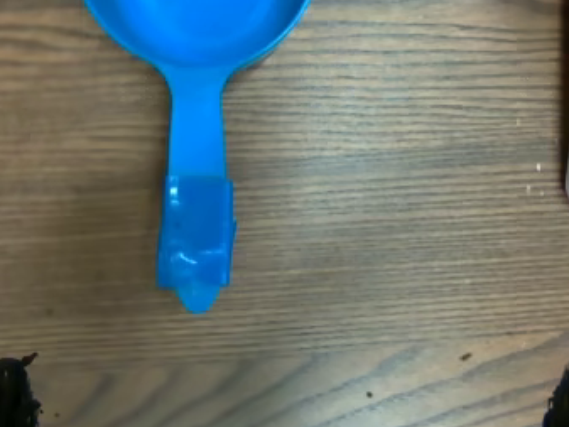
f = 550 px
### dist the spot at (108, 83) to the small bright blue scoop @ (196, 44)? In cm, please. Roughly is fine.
4

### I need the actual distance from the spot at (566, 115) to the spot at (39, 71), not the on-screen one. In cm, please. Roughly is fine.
23

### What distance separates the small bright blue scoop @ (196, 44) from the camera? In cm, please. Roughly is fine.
23

